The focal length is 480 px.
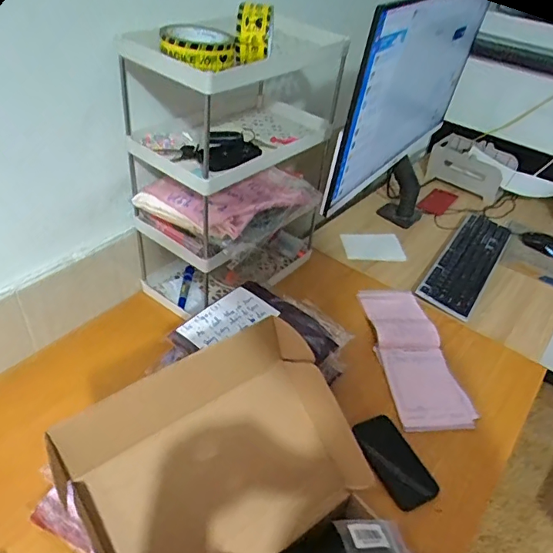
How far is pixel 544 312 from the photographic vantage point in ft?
3.869

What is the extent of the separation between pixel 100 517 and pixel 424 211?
1138 millimetres

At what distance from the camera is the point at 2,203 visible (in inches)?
29.84

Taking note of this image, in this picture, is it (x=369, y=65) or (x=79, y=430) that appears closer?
(x=79, y=430)

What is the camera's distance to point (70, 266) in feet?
2.781

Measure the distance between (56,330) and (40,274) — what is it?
11.9 cm

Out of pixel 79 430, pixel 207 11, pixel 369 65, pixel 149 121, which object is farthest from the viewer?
pixel 207 11

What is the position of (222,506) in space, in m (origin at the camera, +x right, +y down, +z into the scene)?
(-0.064, 0.272, 0.571)

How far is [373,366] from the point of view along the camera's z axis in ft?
2.975

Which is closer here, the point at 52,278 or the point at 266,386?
the point at 266,386

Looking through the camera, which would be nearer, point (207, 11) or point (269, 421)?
point (269, 421)

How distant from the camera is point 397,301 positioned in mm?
1020

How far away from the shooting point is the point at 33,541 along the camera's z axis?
640 millimetres

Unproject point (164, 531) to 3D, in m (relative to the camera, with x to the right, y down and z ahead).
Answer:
(-0.124, 0.283, 0.535)

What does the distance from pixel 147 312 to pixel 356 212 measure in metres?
0.628

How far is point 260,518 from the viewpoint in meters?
0.588

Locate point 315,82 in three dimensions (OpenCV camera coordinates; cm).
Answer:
(8.4, -41.9, 104.5)

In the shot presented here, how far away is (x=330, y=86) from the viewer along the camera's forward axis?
3.066 feet

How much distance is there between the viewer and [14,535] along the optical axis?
0.644m

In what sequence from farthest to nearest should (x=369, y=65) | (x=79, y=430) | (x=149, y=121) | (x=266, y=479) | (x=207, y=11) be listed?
(x=207, y=11) > (x=149, y=121) > (x=369, y=65) > (x=266, y=479) > (x=79, y=430)

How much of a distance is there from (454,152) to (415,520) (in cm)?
105.2

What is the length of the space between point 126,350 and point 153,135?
387mm

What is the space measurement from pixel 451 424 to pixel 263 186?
53.2 cm
